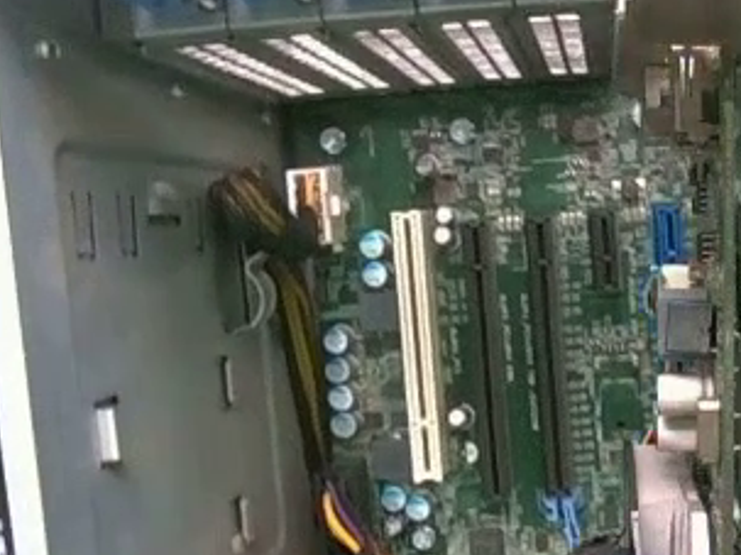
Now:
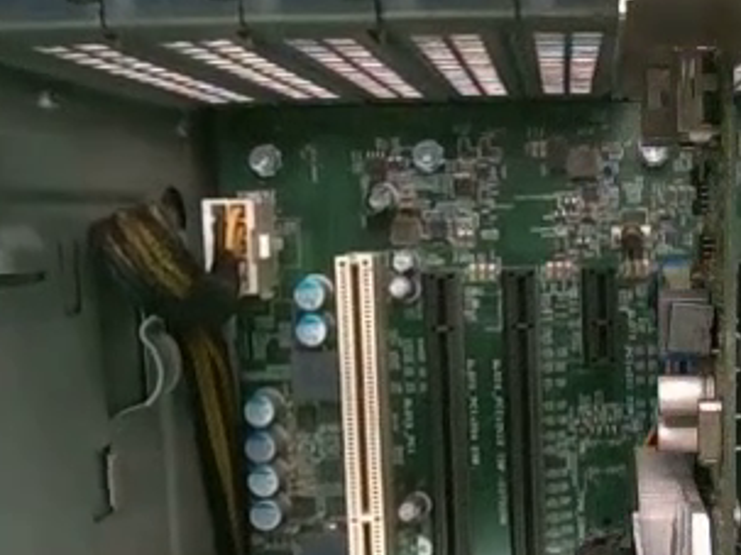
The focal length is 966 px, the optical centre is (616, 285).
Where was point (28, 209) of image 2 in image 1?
[168, 169]
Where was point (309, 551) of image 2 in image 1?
[378, 456]
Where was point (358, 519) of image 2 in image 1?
[417, 423]
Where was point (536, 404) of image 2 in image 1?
[557, 328]
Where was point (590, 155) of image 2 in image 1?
[592, 124]
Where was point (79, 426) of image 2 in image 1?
[206, 336]
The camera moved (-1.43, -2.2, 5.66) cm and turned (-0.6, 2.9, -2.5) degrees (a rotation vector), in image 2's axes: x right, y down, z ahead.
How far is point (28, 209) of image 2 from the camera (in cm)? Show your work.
Match in image 1: (168, 169)
Lens distortion: too large to triangulate
Depth ≈ 17.0 cm
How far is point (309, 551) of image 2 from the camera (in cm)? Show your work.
Match in image 1: (378, 456)
Lens distortion: small
Without the rotation = (378, 456) rotated by (0.6, -2.9, 2.5) degrees = (319, 436)
Disparity in y = 436 − 551 = -115 px
Pixels from centre = 436 − 285 = 151 px
Depth = (focal length × move down − pixels from centre × move ahead) / disparity = (966 × (-2.2) − 151 × 5.66) / (-115) = (-2125.2 − 854.66) / (-115) = -2979.86 / (-115) = 25.9 cm
